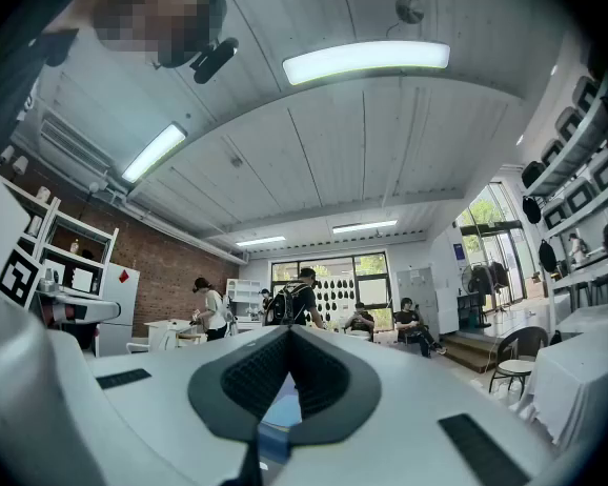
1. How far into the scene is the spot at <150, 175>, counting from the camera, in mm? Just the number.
1549
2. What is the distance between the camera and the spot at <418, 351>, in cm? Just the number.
269.8
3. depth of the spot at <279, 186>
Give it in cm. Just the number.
241.6
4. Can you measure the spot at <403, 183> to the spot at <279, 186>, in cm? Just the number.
205.7
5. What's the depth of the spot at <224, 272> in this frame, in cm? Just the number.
446.5
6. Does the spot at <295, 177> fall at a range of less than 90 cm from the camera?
Nope.
